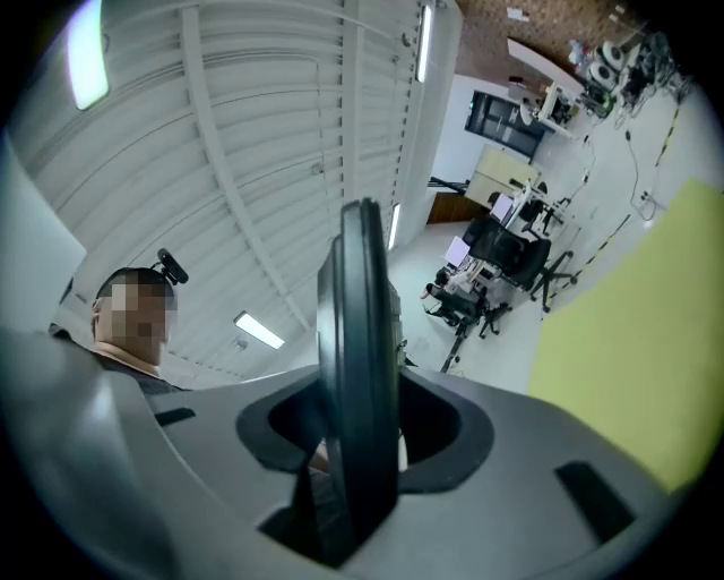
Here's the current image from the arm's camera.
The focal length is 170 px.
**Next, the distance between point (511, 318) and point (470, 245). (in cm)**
My estimate is 115.8 cm.

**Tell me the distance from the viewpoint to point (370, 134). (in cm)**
Estimated at 201.0 cm.

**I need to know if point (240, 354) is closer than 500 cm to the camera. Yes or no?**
yes

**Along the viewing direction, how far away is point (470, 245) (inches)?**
About 71.2 in.

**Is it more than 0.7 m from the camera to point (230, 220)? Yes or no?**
yes

